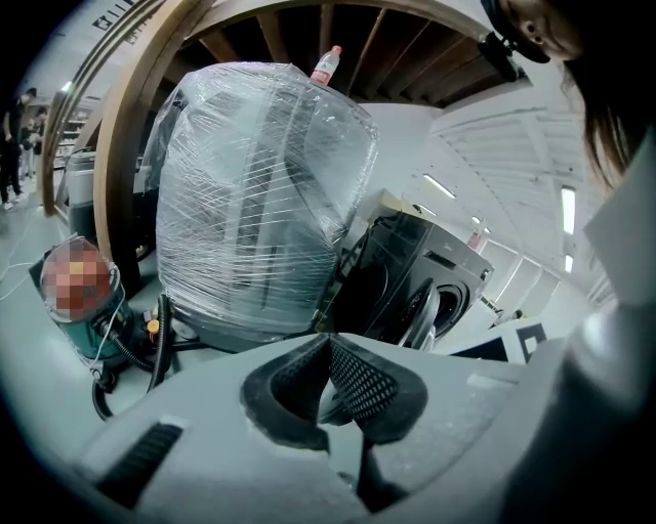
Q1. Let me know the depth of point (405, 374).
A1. About 5.7 cm

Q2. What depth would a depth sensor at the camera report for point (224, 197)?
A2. About 32.9 cm

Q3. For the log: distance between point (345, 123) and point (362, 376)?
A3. About 49.3 cm

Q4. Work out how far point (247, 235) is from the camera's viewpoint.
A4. About 38.2 cm

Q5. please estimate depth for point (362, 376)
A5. About 7.2 cm

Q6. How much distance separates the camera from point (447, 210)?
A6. About 475.5 cm

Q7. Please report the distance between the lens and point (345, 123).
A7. About 32.9 cm

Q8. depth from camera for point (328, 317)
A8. About 109.1 cm

